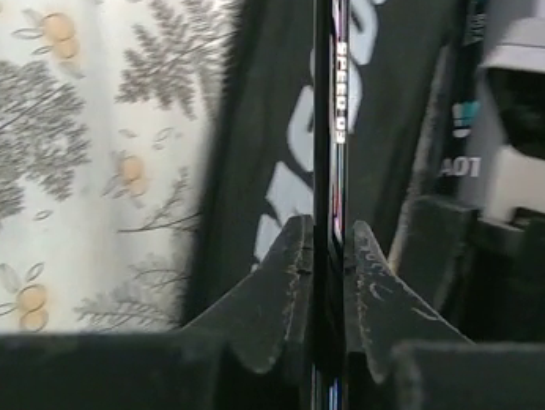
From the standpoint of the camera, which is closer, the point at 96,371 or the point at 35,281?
the point at 96,371

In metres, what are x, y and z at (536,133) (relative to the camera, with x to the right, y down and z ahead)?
(0.084, -0.023, 0.188)

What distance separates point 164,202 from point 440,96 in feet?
0.869

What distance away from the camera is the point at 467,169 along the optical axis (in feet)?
1.370

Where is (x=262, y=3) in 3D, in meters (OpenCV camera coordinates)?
(-0.005, -0.101, 0.302)

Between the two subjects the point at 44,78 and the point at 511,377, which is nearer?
the point at 511,377

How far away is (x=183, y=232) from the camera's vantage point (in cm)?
27.4

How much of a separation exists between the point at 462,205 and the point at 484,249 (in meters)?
0.017

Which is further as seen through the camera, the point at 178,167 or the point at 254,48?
the point at 254,48

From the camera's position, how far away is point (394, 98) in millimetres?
401

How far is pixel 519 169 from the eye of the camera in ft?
0.670

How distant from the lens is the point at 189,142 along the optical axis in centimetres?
27.5

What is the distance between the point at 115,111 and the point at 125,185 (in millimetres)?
29

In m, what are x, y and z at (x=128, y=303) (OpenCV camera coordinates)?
(-0.056, 0.038, 0.253)

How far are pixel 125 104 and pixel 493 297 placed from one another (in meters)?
0.157

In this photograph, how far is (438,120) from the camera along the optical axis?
0.449 meters

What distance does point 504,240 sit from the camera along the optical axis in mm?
193

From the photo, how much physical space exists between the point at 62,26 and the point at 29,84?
26 millimetres

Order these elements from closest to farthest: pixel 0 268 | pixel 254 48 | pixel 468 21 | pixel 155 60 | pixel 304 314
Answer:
1. pixel 304 314
2. pixel 0 268
3. pixel 155 60
4. pixel 254 48
5. pixel 468 21

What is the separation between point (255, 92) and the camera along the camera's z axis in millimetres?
300

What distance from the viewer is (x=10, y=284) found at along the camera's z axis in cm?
21.6

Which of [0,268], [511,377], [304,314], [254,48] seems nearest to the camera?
[511,377]

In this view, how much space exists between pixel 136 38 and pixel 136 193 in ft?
0.206
